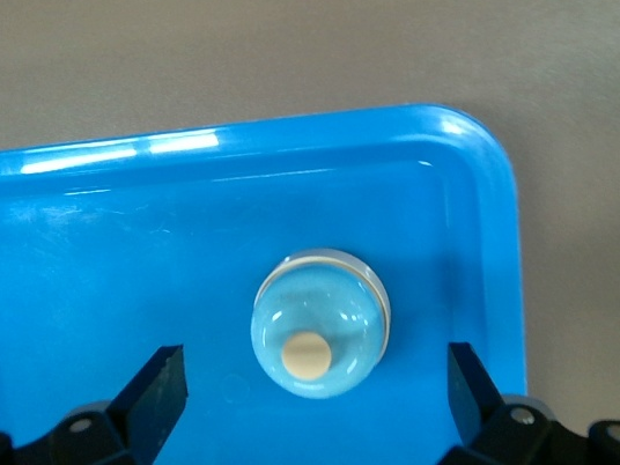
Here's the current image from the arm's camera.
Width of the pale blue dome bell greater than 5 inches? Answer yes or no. No
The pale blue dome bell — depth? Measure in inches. 7.2
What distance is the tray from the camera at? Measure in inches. 8.9
